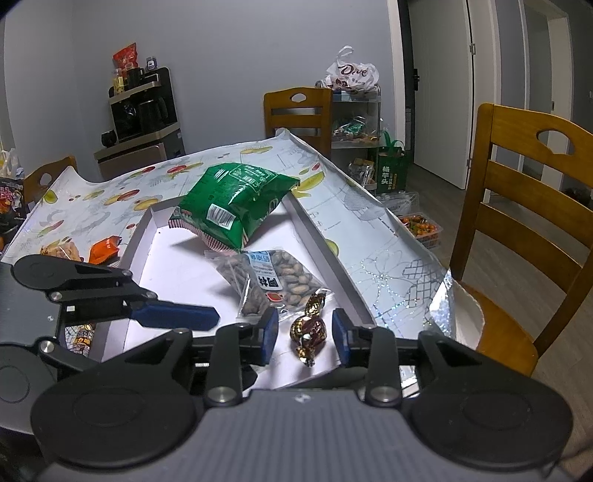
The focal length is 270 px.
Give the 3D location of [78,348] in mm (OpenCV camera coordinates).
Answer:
(-191, 86, 165)

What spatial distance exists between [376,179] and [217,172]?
1.419m

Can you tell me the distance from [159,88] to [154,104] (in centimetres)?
12.2

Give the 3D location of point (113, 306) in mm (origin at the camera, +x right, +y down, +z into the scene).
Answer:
(-105, 33, 125)

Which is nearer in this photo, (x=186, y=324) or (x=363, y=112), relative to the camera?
(x=186, y=324)

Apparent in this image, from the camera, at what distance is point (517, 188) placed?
481 millimetres

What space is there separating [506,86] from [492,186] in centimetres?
179.4

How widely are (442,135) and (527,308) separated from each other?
1.852m

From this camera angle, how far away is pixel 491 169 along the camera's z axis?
527 mm

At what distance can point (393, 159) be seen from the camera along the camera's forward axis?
148.9 centimetres

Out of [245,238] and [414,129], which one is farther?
[414,129]

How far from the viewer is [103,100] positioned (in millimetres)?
1181

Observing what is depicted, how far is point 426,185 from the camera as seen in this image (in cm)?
229.2

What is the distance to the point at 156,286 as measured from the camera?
0.255m

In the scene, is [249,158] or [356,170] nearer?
[249,158]

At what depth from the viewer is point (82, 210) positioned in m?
0.527

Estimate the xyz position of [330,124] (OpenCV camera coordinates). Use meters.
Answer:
(0.138, -0.611, 1.270)

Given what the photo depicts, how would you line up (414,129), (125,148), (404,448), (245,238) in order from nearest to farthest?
1. (404,448)
2. (245,238)
3. (125,148)
4. (414,129)

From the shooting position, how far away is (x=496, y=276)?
119.4 centimetres

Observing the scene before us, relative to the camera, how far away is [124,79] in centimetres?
107.0

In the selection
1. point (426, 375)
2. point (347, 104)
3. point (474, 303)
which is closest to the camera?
point (426, 375)

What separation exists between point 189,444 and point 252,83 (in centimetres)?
161.7

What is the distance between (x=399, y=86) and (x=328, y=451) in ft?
5.975
